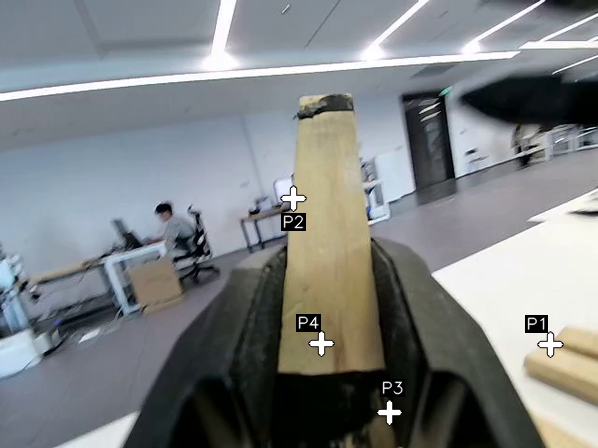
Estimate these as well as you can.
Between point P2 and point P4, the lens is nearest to point P4.
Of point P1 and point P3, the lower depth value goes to point P3.
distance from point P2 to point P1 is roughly 362 mm
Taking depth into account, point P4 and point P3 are 22 mm apart.
